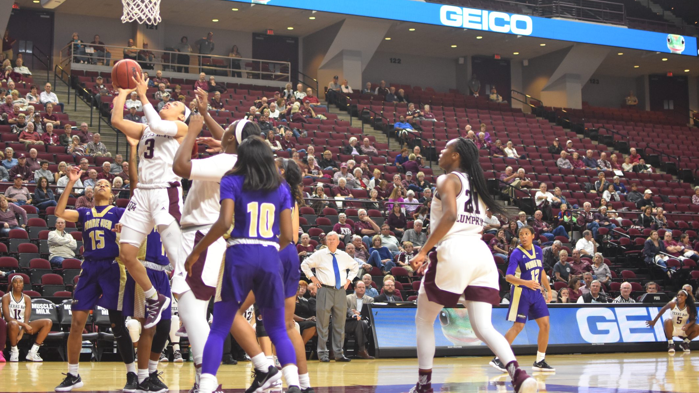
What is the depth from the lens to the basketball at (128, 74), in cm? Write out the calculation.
Edges: (111, 72), (142, 72)
Real size across the line of sight ≈ 23.6 cm
Apparent size = 142 − 111 = 31 px
Focal length ≈ 820 px
Depth = focal length × real size ÷ apparent size = 820 × 23.6 ÷ 31 = 624.3 cm
